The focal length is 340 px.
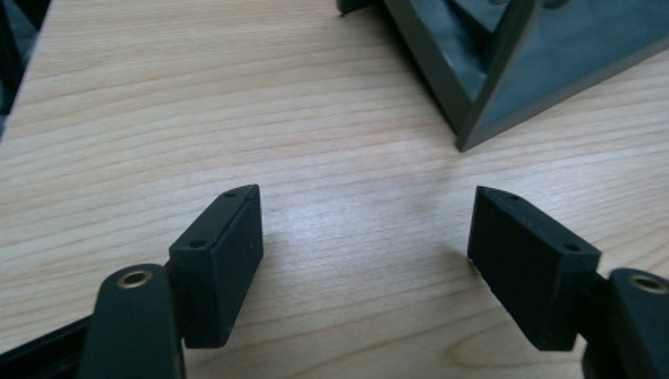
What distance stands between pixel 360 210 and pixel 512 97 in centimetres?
6.9

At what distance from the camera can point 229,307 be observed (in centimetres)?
7.1

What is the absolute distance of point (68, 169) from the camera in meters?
0.121

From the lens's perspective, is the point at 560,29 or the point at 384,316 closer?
the point at 384,316

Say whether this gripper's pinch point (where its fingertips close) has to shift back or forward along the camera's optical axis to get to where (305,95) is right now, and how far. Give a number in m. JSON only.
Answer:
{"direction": "forward", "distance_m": 0.027}

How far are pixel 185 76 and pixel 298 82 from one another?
0.048 metres

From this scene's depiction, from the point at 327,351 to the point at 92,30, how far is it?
6.77 inches

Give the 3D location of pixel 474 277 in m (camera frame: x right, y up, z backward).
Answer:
(0.044, -0.028, -0.108)

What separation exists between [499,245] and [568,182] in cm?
6.5

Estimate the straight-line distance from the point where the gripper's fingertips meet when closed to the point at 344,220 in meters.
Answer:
0.007

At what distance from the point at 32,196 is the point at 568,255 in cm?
15.6

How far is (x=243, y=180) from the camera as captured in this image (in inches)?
4.77

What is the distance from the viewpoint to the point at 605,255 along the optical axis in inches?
4.41

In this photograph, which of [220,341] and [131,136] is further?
[131,136]

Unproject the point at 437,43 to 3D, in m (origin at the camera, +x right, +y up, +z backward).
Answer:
(0.037, 0.052, -0.121)

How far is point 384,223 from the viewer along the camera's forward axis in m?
0.116

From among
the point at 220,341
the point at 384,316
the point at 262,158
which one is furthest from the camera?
the point at 262,158

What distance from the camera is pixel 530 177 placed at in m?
0.125

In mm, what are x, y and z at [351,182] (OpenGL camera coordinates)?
(6, 3, -123)

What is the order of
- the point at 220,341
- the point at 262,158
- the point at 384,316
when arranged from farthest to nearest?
the point at 262,158, the point at 384,316, the point at 220,341

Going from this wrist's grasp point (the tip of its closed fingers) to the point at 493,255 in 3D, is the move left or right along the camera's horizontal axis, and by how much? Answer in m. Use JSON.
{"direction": "right", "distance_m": 0.029}

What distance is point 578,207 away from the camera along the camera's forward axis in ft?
0.392

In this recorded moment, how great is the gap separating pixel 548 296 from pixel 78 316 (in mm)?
121

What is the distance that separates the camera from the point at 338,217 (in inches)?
4.59

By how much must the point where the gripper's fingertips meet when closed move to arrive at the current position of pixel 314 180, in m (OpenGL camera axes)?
(-0.017, 0.011, -0.009)

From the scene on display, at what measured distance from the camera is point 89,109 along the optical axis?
0.442 ft

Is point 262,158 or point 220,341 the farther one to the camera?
point 262,158
